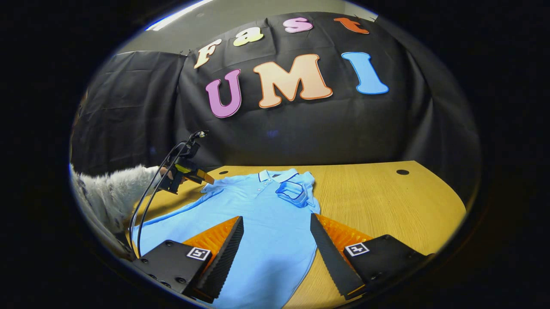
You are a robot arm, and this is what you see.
What's the distance between the spot at x=298, y=83 and the spot at x=301, y=192? Measure in cm. Round it. Say it as you would aloud.
fifty-seven centimetres

Depth reading at the spot at x=248, y=209? Measure in cm. Round it. Say it as you would aloud.
thirty-four centimetres

How far does the camera sit from the tag at x=355, y=249? Measure in cm. Round it. Say it as you would aloud.
six centimetres

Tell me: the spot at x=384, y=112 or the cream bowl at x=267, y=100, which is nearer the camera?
not visible

